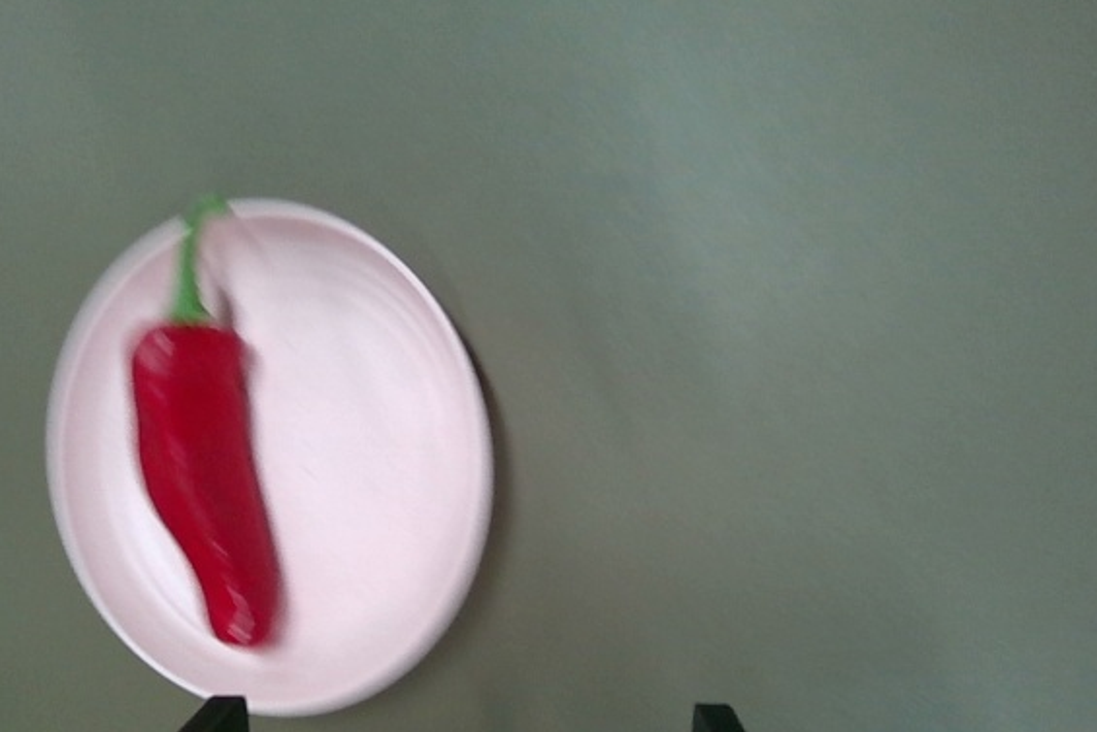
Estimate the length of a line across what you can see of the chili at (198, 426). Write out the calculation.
True span ~ 4.1 cm
Opposite edges: (139, 435), (248, 419)
Span in pixels = sqrt((248 - 139)**2 + (435 - 419)**2) = 110 px
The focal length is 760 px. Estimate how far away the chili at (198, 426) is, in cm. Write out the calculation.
Distance = focal length * true span / span in pixels = 760 * 4.1 / 110 = 28.3 cm
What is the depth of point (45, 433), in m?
0.354
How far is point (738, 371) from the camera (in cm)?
26.6
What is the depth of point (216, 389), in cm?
29.6
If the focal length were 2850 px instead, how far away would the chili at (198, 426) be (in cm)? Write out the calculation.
Distance = focal length * true span / span in pixels = 2850 * 4.1 / 110 = 106.2 cm
